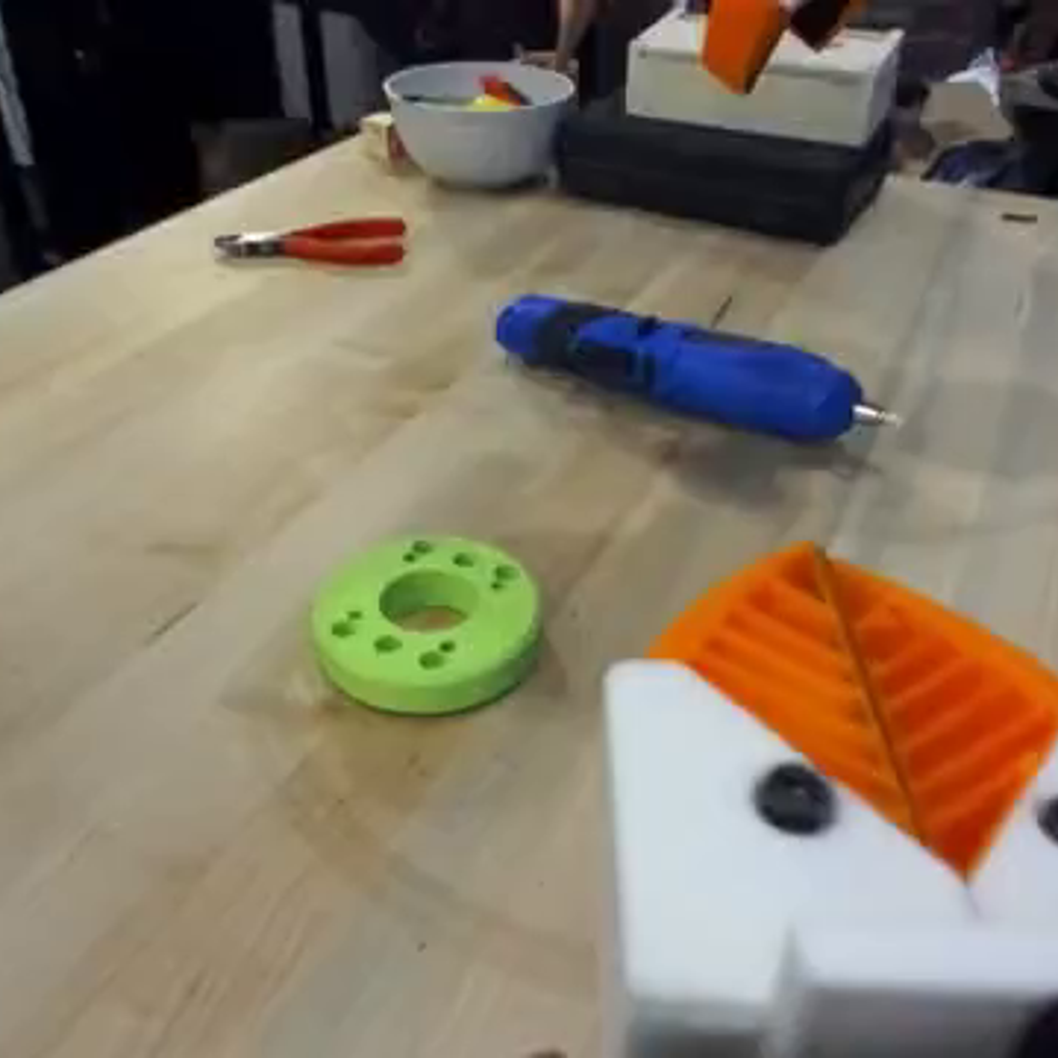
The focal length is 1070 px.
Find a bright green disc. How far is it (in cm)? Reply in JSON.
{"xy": [427, 612], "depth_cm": 43.2}
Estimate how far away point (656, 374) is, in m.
0.560
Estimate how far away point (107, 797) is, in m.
0.358
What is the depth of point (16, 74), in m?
2.557
